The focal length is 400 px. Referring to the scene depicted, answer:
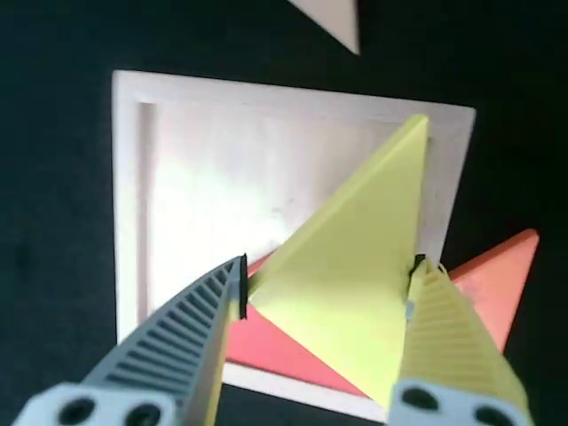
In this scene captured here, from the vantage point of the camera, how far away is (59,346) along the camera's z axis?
0.20 m

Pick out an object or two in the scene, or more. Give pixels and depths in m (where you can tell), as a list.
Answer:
- black tabletop (53,223): 0.181 m
- yellow triangle (355,267)
- square wooden tray (129,177): 0.161 m
- orange triangle (497,276): 0.138 m

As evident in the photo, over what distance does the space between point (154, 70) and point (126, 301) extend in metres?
0.10

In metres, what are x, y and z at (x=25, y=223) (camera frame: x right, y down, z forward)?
(-0.114, 0.007, 0.185)

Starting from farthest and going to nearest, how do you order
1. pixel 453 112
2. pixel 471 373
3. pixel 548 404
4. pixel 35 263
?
1. pixel 35 263
2. pixel 548 404
3. pixel 453 112
4. pixel 471 373

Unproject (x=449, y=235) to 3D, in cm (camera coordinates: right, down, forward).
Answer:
(6.1, 1.0, 14.3)

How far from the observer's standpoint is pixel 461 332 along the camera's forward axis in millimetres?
92

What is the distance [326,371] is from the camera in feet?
0.53

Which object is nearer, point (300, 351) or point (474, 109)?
point (474, 109)

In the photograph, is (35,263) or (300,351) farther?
(35,263)

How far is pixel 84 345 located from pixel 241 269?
0.415ft

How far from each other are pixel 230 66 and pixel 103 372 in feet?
0.35

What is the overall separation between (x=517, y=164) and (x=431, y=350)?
0.255 feet

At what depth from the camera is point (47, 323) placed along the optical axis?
0.20 metres

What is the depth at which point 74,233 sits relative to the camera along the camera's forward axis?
0.592 ft

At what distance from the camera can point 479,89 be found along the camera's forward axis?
0.423 feet

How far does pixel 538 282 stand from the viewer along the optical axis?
0.460ft

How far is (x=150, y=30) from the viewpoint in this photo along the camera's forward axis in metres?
0.15
